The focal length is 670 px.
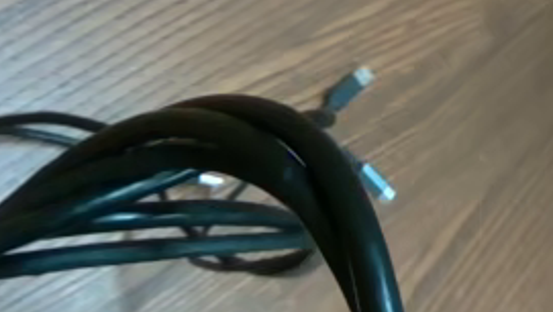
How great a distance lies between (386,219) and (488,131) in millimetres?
127

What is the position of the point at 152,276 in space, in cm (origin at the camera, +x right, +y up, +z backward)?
(-6.3, -6.4, -37.0)

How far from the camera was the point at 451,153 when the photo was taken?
0.483 m

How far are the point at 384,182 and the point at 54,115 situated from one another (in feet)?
0.669

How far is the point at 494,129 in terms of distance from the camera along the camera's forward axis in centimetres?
50.8

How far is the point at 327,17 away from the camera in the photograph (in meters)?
0.459

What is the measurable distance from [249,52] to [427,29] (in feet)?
0.498

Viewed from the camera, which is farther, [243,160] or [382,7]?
[382,7]

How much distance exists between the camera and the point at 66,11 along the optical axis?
383mm

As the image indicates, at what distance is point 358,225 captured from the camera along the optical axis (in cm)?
8.2

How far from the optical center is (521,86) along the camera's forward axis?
535mm

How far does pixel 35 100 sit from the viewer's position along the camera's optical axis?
36.6 cm

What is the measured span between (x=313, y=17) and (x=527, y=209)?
0.748 ft

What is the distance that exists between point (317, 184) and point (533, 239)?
1.531 ft

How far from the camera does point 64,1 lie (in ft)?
1.257

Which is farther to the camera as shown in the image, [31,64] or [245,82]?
[245,82]

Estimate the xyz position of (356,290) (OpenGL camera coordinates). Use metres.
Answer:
(0.010, -0.016, -0.081)

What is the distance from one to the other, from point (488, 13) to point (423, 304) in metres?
0.252

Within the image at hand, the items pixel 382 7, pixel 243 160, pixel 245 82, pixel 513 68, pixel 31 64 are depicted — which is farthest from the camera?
pixel 513 68

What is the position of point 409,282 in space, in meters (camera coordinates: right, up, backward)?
(0.090, -0.086, -0.441)

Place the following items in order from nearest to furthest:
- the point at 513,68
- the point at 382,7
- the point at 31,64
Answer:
1. the point at 31,64
2. the point at 382,7
3. the point at 513,68

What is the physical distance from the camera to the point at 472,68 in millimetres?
512
